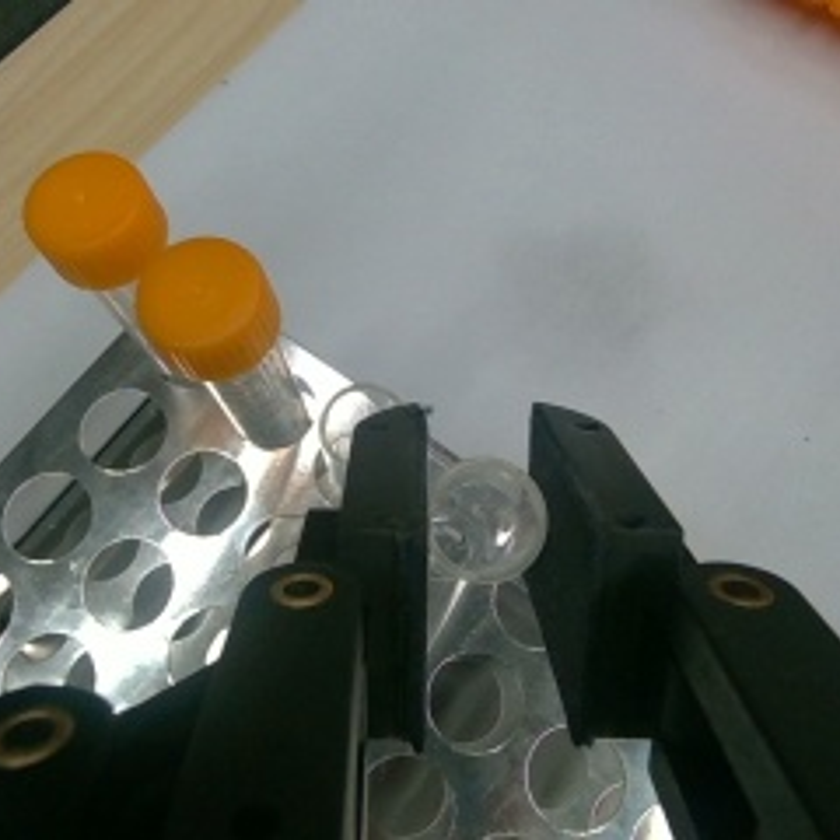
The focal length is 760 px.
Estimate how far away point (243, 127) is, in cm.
28.2
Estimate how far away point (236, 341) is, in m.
0.117
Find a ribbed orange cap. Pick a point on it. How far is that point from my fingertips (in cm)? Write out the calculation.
Where the fingertips would meet: pixel (471, 470), depth ~ 11.4 cm
Ribbed orange cap: pixel (92, 215), depth ~ 12.1 cm
Forward = object depth - fingertip depth = 12.1 - 11.4 = 0.7 cm
Right of the fingertips ~ -6.0 cm
Down from the fingertips ~ -4.0 cm
Total distance = sqrt(forward**2 + right**2 + down**2) = sqrt(0.7**2 + (-6.0)**2 + (-4.0)**2) = 7.2 cm
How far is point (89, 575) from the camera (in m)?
0.156
